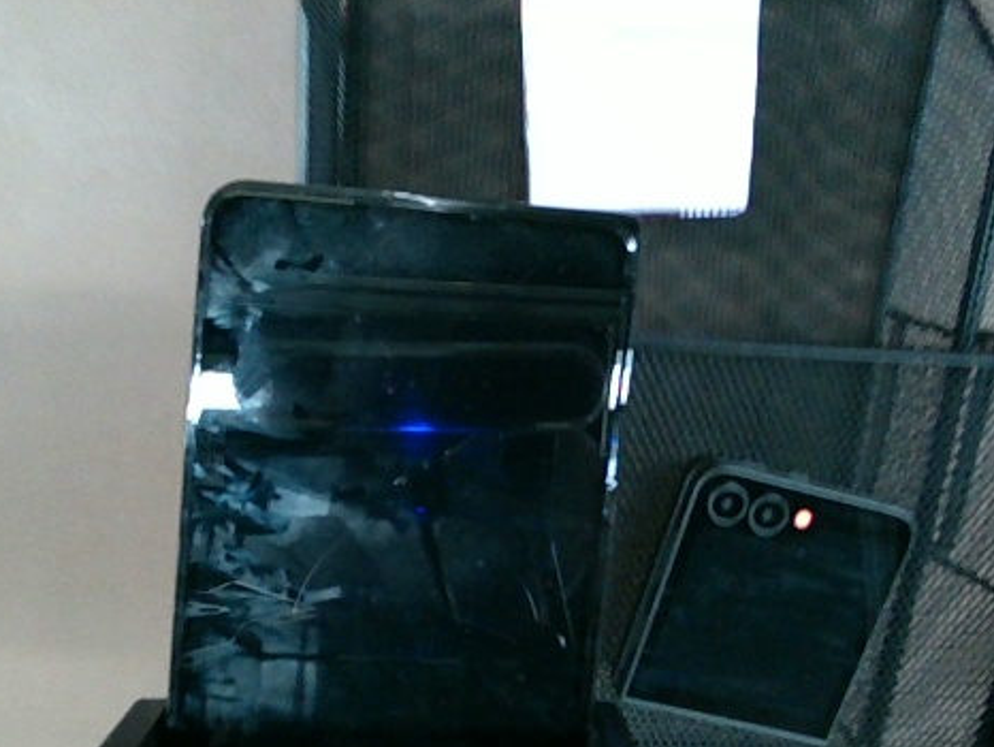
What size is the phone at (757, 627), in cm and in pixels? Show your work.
Physical size ≈ 8.3 cm
Edges: (724, 723), (808, 480)
Apparent size = √((808 - 724)² + (723 - 480)²) = 257 px
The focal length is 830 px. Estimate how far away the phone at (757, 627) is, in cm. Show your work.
Depth = focal length × physical size / apparent size = 830 × 8.3 / 257 = 26.8 cm
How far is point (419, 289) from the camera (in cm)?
13.1
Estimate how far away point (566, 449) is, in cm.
13.6
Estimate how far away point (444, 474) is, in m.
0.134
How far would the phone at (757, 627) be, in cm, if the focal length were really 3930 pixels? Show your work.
Depth = focal length × physical size / apparent size = 3930 × 8.3 / 257 = 126.9 cm
